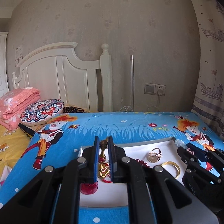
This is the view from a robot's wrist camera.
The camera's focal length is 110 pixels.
Measure how far pixel (54, 143) and pixel (100, 122) are from each other. Answer in metres. Best guess: 0.208m.
Distance from pixel (89, 197) to pixel (112, 159), in metres? Just about 0.173m.
How far is pixel (80, 111) from where the picture was taken, in metres? About 0.811m from the camera.
am i right that pixel (125, 39) is further from camera than pixel (100, 122) yes
Which of these two is further from the camera: pixel (54, 143), pixel (89, 197)? That's pixel (54, 143).
Is it more than 0.1m from the camera to pixel (21, 170)? yes
Could you estimate how far pixel (112, 159) is from the camera, in metres? Roughly 0.077m.
